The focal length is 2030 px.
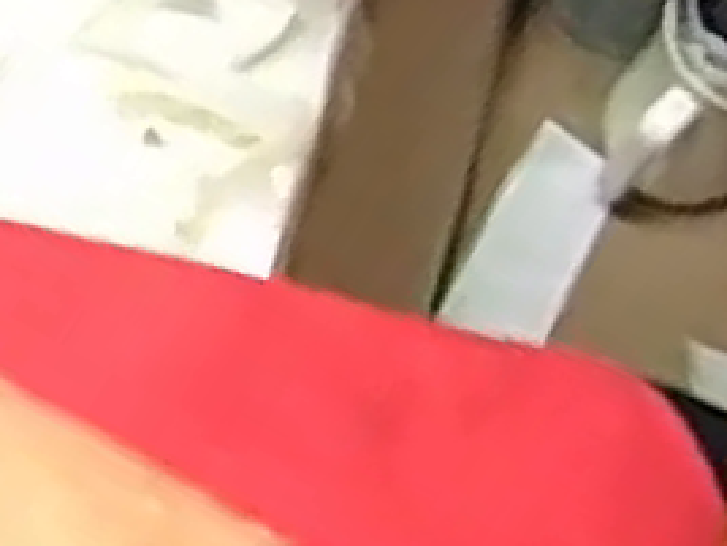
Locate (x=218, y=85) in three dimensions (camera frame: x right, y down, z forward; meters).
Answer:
(-0.081, -0.105, 1.135)

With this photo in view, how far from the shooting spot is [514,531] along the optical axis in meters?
0.425

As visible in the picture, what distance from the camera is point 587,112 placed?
1.038 m

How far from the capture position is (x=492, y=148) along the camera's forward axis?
1080 mm

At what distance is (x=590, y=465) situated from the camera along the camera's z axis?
0.427 meters

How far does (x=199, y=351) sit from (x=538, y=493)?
78mm

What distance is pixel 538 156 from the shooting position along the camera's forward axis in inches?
40.51

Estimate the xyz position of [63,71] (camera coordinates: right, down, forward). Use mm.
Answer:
(-169, -113, 1132)

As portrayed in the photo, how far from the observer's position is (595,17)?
1.027 meters

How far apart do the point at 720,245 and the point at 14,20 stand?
40.9 centimetres

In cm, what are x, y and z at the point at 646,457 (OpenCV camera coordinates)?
(5.9, 3.8, 43.0)

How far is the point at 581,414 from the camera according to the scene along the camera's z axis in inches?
17.13

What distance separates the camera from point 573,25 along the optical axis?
3.402ft

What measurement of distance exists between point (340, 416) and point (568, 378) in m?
0.051

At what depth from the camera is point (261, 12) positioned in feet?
3.787

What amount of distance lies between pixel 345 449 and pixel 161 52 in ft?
2.400
